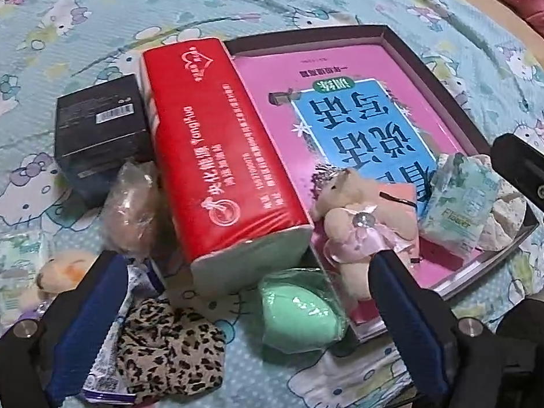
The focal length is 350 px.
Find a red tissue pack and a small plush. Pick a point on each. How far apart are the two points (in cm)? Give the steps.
Red tissue pack: pixel (242, 225), depth ~ 18.8 cm
Small plush: pixel (60, 275), depth ~ 19.2 cm
Gap across the image ~ 12.2 cm
Depth gap = 19.2 - 18.8 = 0.4 cm
Straight-line distance = sqrt(gap across the image**2 + depth gap**2) = sqrt(12.2**2 + 0.4**2) = 12.2 cm
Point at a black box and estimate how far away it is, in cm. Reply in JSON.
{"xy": [102, 127], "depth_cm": 25.0}
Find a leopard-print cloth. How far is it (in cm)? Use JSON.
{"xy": [169, 352], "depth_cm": 19.9}
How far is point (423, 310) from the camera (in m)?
0.080
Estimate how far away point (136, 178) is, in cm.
22.9
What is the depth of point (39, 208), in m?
0.271
